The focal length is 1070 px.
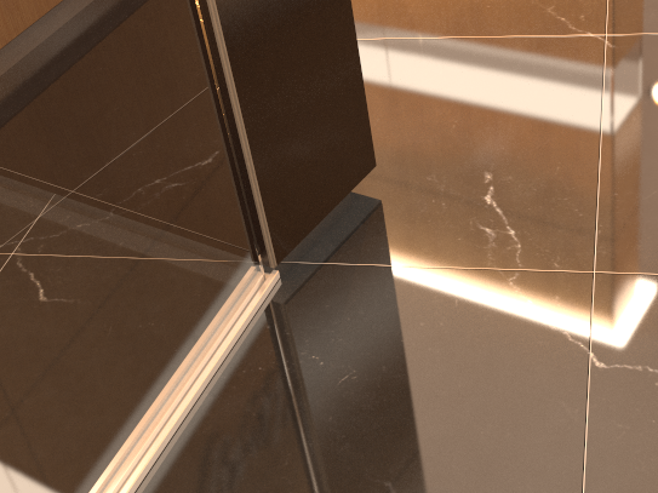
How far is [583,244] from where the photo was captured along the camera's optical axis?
7.37ft

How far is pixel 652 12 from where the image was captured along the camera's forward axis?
297 cm

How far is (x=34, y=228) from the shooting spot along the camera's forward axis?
159cm

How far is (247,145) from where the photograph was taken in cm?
207

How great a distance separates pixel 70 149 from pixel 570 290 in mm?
1037

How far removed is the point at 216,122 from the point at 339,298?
1.54ft

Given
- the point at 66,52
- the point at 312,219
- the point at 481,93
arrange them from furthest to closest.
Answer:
the point at 481,93 → the point at 312,219 → the point at 66,52

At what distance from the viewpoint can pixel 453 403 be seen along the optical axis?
1961mm

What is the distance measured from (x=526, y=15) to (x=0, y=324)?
1.99 m

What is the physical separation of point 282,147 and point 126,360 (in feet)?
1.83

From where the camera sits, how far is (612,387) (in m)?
1.93

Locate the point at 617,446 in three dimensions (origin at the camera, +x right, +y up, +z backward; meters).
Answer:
(0.49, -0.34, -1.83)

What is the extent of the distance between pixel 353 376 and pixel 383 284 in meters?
0.26

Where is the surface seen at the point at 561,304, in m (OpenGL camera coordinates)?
(0.46, -0.11, -2.12)

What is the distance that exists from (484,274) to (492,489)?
545mm

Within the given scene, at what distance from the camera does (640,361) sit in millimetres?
1969

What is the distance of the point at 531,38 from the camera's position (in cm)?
296

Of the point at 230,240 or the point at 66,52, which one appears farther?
the point at 230,240

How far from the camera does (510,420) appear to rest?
1.91 metres

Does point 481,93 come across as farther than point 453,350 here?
Yes

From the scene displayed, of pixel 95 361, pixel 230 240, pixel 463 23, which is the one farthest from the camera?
pixel 463 23

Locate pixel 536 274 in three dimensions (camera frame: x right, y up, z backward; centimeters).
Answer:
(42, -6, -219)

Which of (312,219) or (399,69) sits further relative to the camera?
(399,69)
